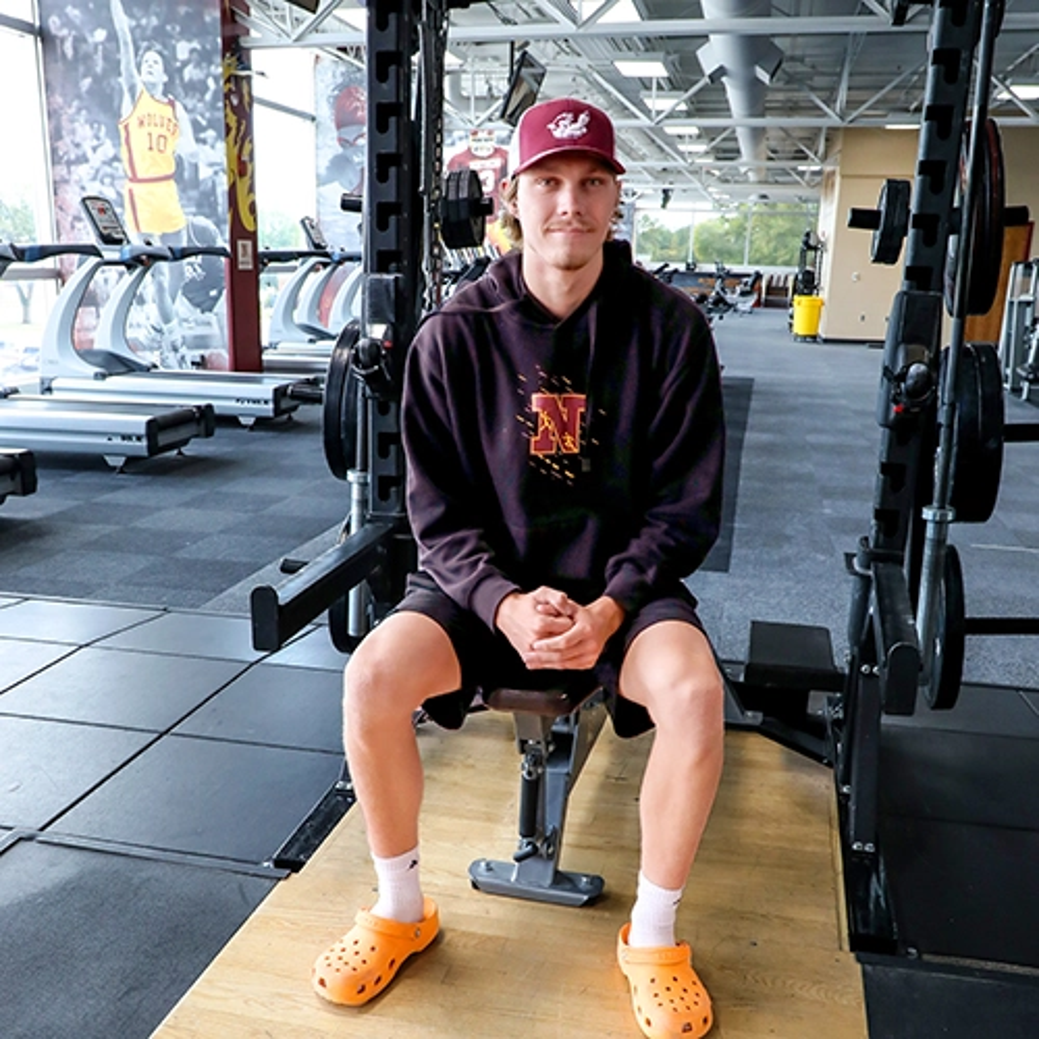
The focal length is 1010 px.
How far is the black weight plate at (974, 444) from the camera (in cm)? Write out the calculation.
Opposite edges: (983, 343), (974, 523)
Physical size ≈ 35.0 cm
Apparent size = sqrt((983 - 974)^2 + (523 - 343)^2) = 180 px
Depth = focal length * physical size / apparent size = 1010 * 35.0 / 180 = 196.4 cm
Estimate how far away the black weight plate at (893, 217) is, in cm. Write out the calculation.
Opposite edges: (898, 179), (885, 264)
Physical size ≈ 16.7 cm
Apparent size = sqrt((898 - 885)^2 + (264 - 179)^2) = 86 px
Depth = focal length * physical size / apparent size = 1010 * 16.7 / 86 = 196.1 cm
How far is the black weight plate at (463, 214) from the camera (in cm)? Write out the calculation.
Opposite edges: (466, 168), (466, 248)
Physical size ≈ 19.0 cm
Apparent size = 248 - 168 = 80 px
Depth = focal length * physical size / apparent size = 1010 * 19.0 / 80 = 239.9 cm
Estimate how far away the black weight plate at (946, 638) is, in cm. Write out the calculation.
Opposite edges: (956, 548), (932, 709)
Physical size ≈ 32.9 cm
Apparent size = sqrt((956 - 932)^2 + (709 - 548)^2) = 163 px
Depth = focal length * physical size / apparent size = 1010 * 32.9 / 163 = 203.9 cm
